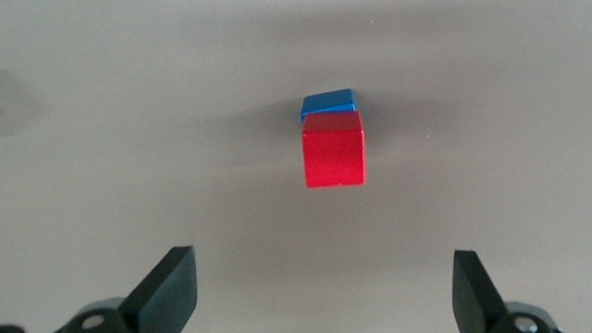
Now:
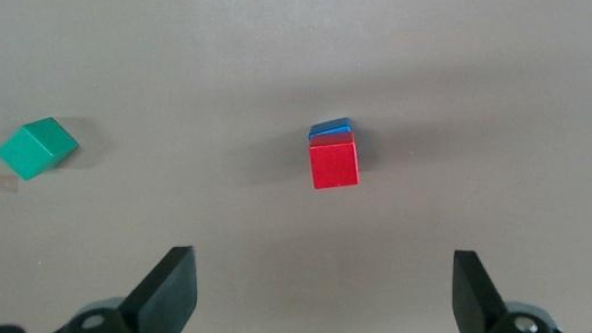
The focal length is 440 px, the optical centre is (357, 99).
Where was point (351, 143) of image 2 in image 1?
[359, 131]
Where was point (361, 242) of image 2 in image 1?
[358, 238]
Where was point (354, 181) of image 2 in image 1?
[360, 180]
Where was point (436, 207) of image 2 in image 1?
[451, 202]
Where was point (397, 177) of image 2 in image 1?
[408, 164]
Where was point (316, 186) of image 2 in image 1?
[309, 184]
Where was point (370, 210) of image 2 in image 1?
[372, 201]
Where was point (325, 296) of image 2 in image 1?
[311, 294]
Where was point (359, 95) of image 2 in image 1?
[368, 61]
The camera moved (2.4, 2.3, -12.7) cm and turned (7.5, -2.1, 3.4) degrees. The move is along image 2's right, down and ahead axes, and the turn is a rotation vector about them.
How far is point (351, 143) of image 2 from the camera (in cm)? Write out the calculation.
Match in image 1: (359, 131)
Lens distortion: small
Corrected for the turn = (359, 131) rotated by (-7.5, 2.1, -3.4) degrees = (379, 189)
Shift in y = 189 - 143 = 46 px
Pixels from centre = 189 - 99 = 90 px
Depth = (focal length * move down - pixels from centre * move ahead) / shift = (440 * 2.3 - 90 * (-12.7)) / 46 = (1012 - (-1143)) / 46 = 2155 / 46 = 46.8 cm
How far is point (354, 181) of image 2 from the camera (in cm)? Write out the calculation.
Match in image 1: (360, 180)
Lens distortion: small
Corrected for the turn = (360, 180) rotated by (-7.5, 2.1, -3.4) degrees = (383, 241)
Shift in y = 241 - 181 = 60 px
Pixels from centre = 241 - 99 = 142 px
Depth = (focal length * move down - pixels from centre * move ahead) / shift = (440 * 2.3 - 142 * (-12.7)) / 60 = (1012 - (-1803.4)) / 60 = 2815.4 / 60 = 46.9 cm
